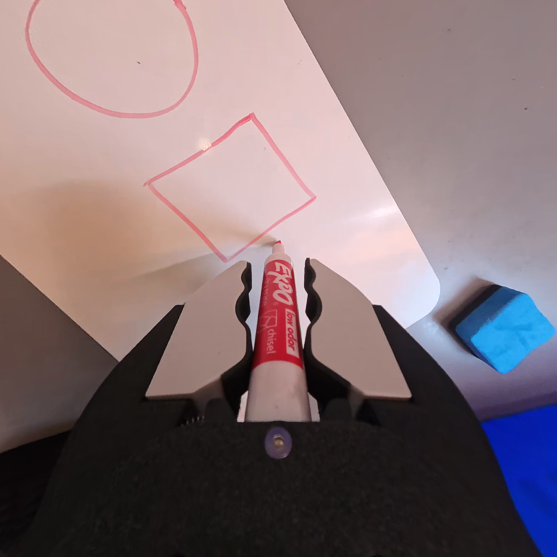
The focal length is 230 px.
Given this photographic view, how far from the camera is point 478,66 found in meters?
0.144

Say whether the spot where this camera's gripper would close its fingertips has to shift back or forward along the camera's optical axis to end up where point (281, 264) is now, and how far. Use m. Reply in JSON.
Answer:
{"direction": "back", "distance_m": 0.024}

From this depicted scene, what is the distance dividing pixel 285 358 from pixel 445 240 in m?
0.165

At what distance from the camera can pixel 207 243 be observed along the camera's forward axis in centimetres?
16.0

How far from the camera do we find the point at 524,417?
0.703 ft

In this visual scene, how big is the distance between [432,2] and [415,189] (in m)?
0.101

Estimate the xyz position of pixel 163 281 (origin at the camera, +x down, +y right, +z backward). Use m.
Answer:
(0.002, -0.081, -0.165)

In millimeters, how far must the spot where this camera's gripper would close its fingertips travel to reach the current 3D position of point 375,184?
87

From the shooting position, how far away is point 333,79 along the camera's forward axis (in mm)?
141

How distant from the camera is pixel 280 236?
162 millimetres

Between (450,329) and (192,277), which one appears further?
(450,329)

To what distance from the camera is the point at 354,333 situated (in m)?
0.081

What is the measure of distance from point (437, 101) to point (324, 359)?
179 millimetres

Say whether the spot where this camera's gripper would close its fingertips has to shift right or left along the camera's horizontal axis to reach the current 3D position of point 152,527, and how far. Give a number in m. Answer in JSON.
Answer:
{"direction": "left", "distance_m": 0.021}

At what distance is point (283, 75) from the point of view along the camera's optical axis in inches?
5.44

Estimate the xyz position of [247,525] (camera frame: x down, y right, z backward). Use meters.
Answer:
(0.041, -0.005, -0.039)

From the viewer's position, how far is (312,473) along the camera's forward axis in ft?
0.148

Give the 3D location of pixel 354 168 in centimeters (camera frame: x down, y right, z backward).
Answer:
(-7.3, 5.0, -15.4)

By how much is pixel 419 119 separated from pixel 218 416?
195mm

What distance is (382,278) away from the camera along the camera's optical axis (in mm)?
175

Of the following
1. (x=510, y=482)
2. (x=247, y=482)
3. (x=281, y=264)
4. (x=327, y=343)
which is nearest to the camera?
(x=247, y=482)

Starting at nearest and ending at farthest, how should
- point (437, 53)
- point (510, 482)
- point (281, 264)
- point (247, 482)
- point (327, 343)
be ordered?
1. point (247, 482)
2. point (327, 343)
3. point (281, 264)
4. point (437, 53)
5. point (510, 482)

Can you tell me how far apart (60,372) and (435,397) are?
0.241 m

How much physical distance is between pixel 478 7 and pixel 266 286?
20.5 cm

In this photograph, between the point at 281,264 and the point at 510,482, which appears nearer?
the point at 281,264

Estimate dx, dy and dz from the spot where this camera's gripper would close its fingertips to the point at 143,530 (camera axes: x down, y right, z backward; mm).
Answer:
(50, -22, 106)

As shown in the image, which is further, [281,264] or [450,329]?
[450,329]
